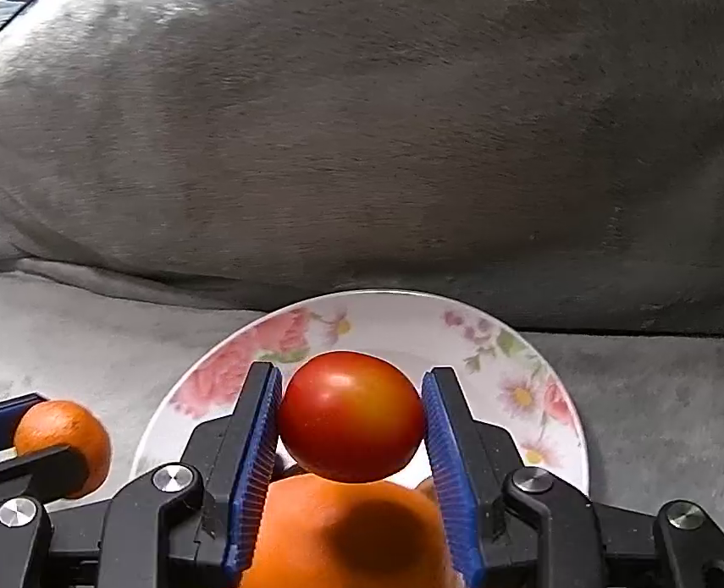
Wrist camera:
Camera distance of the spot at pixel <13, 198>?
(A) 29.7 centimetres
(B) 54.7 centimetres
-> A
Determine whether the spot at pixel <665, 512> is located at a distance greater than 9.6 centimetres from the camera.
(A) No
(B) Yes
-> A
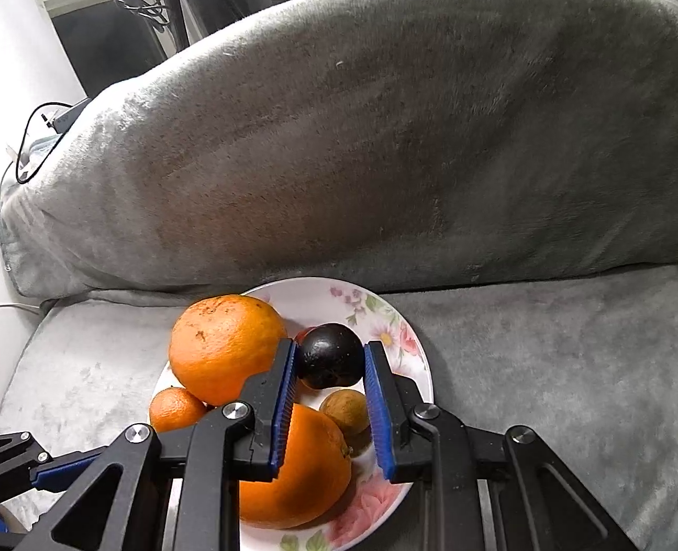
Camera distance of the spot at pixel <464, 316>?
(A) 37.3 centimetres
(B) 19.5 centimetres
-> B
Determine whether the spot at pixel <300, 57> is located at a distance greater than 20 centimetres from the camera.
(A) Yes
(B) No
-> B
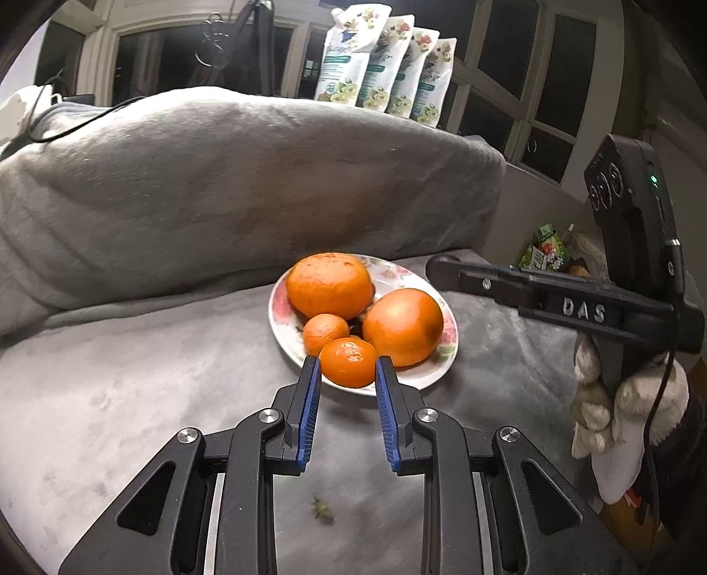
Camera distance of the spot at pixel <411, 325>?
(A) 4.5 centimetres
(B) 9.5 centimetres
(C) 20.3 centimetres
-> C
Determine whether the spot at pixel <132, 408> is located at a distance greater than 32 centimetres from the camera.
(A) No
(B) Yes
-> A
